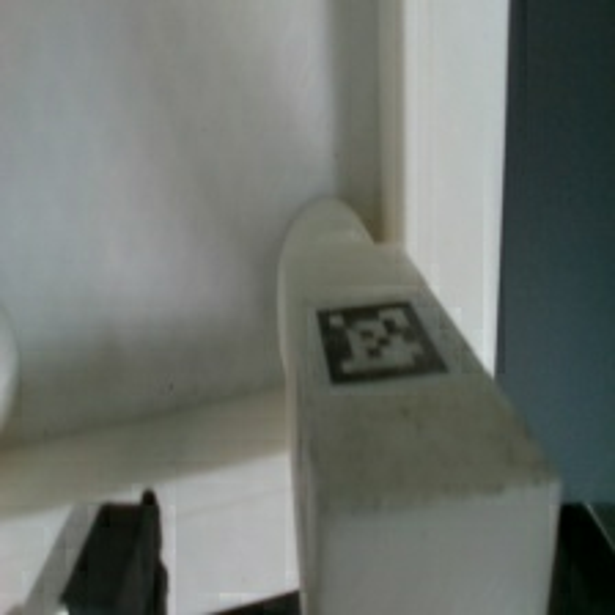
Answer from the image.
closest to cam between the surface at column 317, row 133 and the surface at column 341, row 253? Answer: The surface at column 341, row 253.
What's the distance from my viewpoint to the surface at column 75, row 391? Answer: 14.0 cm.
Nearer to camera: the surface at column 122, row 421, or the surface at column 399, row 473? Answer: The surface at column 399, row 473.
